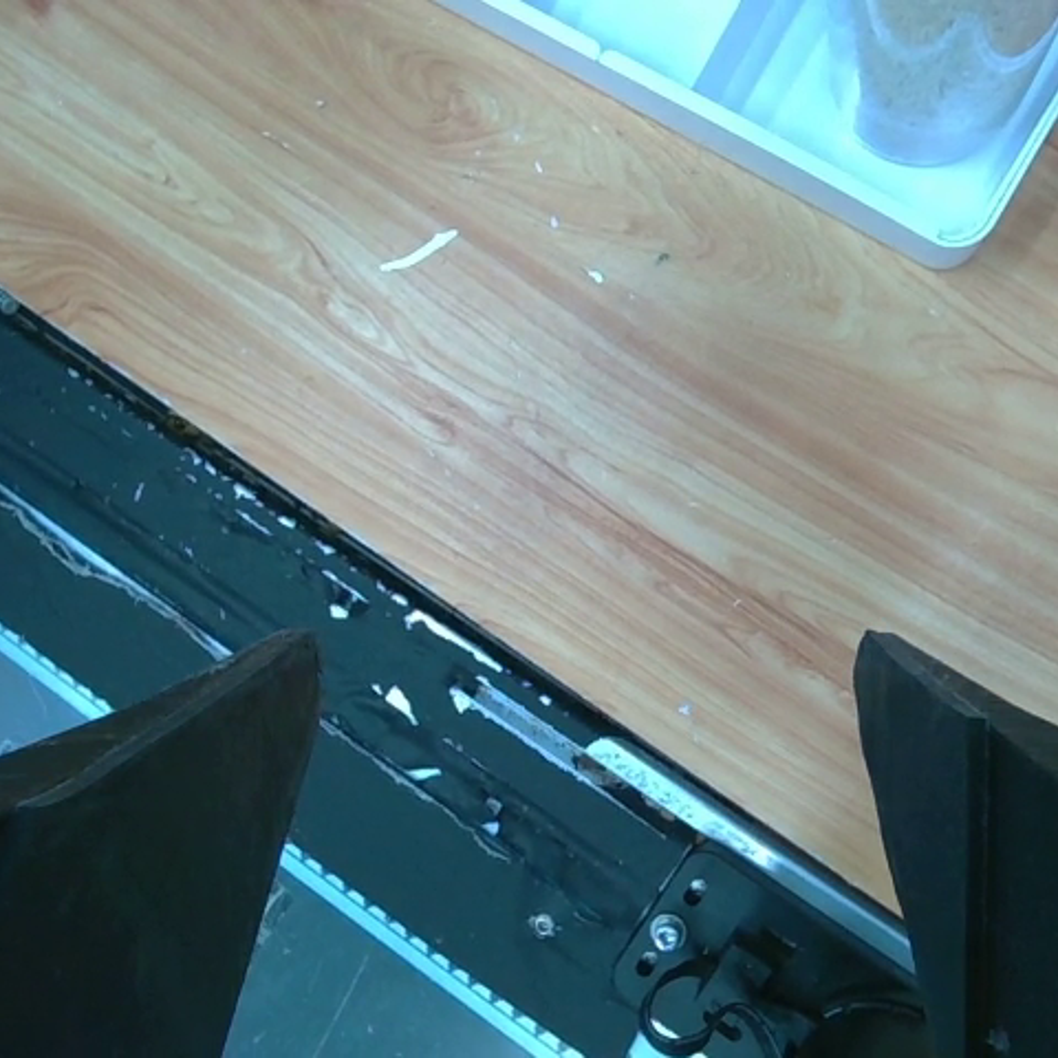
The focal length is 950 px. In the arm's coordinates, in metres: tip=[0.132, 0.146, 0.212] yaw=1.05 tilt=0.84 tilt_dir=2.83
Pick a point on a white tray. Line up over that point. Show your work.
White tray: pixel (717, 65)
Spot straight below the gripper: (732, 550)
Error right in the picture ≈ -0.004 m
Error up in the picture ≈ 0.164 m
Picture right, in the arm's axes = (cos(yaw), sin(yaw)) = (cos(1.05), sin(1.05)) = (0.498, 0.867)
Picture up, in the arm's axes = (-sin(yaw), cos(yaw)) = (-0.867, 0.498)
Move = error right × picture right + error up × picture up = -0.004 × (0.498, 0.867) + 0.164 × (-0.867, 0.498) = (-0.144, 0.078) m
New position = tip + move = (0.132, 0.146) + (-0.144, 0.078) = (-0.012, 0.224) m
Distance to move = √((-0.144)² + 0.078²) = 0.164 m
Lined up before the move (within 0.02 m)? 0.164 ≥ 0.02, so no
